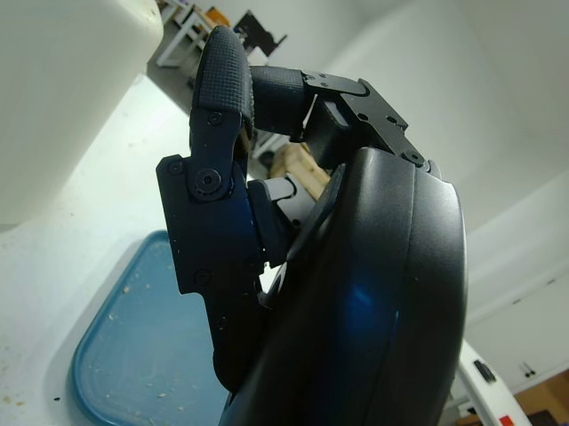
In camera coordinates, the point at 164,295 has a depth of 220 millimeters.
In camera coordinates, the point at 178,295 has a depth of 230 millimeters.
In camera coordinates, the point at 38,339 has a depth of 146 millimeters.
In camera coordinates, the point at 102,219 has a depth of 228 millimeters.
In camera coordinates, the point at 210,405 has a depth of 190 millimeters.
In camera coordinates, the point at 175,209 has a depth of 69 millimeters.
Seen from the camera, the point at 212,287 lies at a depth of 68 millimeters.
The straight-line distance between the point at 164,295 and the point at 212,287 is 177 millimeters.
